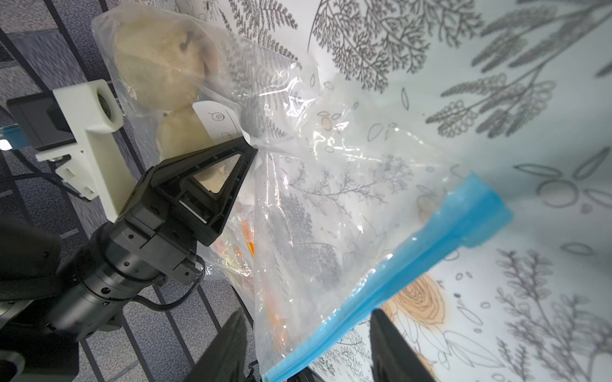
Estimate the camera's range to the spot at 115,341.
653 millimeters
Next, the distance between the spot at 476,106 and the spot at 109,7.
733 millimeters
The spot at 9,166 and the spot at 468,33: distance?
999 millimeters
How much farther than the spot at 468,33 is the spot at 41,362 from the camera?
124 millimeters
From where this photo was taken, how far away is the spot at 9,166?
654 millimeters
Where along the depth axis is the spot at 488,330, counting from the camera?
110 millimeters
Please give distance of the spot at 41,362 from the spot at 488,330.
292 millimeters
